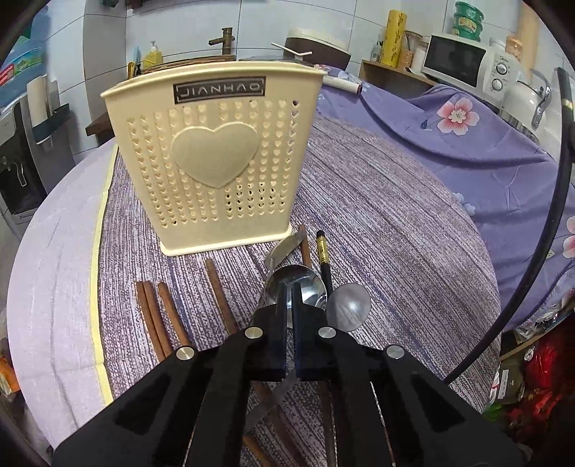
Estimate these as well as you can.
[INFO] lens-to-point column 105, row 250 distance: 17.8 centimeters
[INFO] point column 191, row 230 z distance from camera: 17.8 centimeters
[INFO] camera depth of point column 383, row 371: 6.1 centimeters
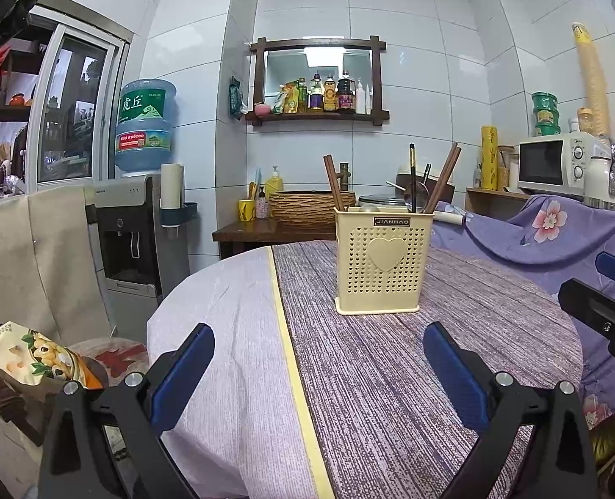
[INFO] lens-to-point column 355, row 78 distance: 122.0 centimeters
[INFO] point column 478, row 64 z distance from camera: 107.3 centimeters
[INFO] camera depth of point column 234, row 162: 121.5 centimeters
